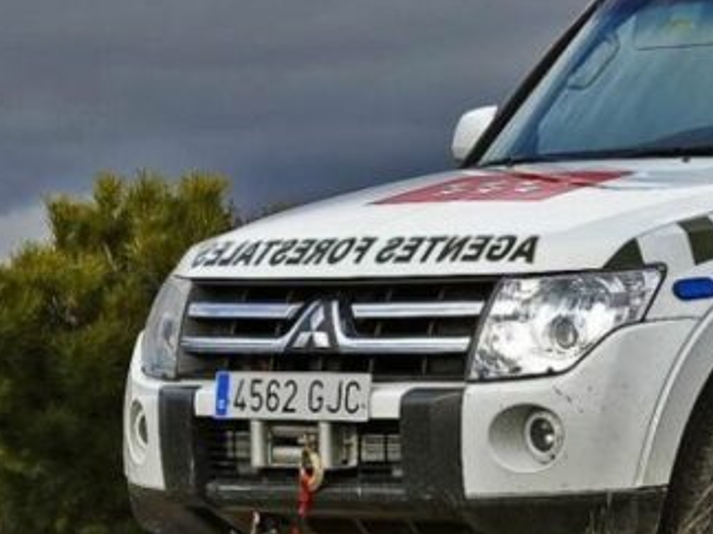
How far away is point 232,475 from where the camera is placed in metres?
8.56

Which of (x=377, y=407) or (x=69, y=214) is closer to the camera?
(x=377, y=407)

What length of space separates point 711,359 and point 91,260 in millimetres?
10311

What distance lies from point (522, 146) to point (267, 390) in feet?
5.34

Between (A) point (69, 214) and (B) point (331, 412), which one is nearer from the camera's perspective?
(B) point (331, 412)

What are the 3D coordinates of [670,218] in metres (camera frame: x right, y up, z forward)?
(0.82, 0.13, 7.96)

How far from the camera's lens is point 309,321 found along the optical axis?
8249 mm

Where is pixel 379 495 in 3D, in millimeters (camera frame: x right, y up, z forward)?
(61, -601, 8031)

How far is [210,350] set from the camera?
28.3 ft

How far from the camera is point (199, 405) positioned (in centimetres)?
857

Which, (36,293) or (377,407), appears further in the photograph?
(36,293)

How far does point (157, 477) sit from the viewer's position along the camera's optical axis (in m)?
8.75

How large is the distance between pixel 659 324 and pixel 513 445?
49 cm

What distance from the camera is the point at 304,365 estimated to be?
27.3 ft

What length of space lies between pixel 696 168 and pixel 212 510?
65.9 inches

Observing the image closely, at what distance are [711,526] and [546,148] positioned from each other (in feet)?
6.48

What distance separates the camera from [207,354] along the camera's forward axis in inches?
342

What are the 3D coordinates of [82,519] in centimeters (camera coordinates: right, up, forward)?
(-156, -145, 1769)

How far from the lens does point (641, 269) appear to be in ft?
25.7

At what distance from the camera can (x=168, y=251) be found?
18.2 m

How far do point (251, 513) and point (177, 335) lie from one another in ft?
2.10
